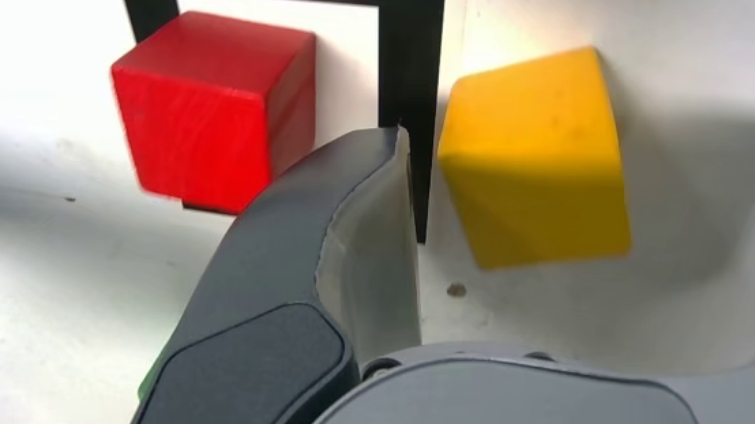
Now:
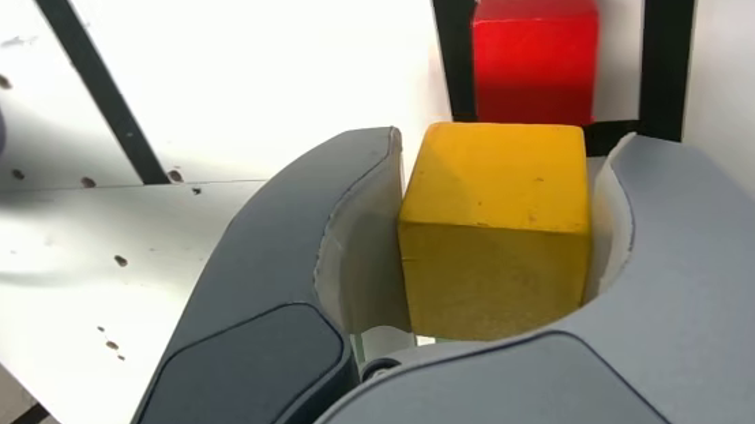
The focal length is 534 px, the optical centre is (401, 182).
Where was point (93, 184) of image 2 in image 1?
out of view
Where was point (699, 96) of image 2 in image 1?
[444, 188]
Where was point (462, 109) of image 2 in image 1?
hidden
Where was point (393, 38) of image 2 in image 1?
[88, 49]
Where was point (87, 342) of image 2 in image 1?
out of view
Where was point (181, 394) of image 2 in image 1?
on the gripper
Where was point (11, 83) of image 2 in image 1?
out of view
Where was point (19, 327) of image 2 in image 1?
out of view
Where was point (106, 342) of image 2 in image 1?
out of view
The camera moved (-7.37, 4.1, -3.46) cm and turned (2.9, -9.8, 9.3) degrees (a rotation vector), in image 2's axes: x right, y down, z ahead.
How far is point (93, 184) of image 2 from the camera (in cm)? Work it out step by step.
Same point in image 1: out of view, so can't triangulate
Depth by eye ≈ 32.2 cm
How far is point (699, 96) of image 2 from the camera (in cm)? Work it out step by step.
Same point in image 1: (444, 188)
Lens distortion: small
Corrected for the turn = (444, 188) rotated by (-2.9, 9.8, -9.3) degrees = (541, 201)
Disparity in x = 541 − 699 = -158 px
Pixels from centre = 541 − 401 = 140 px
Depth = (focal length × move right − pixels from centre × move ahead) / disparity = (534 × (-7.37) − 140 × (-3.46)) / (-158) = (-3935.58 − (-484.4)) / (-158) = -3451.18 / (-158) = 21.8 cm
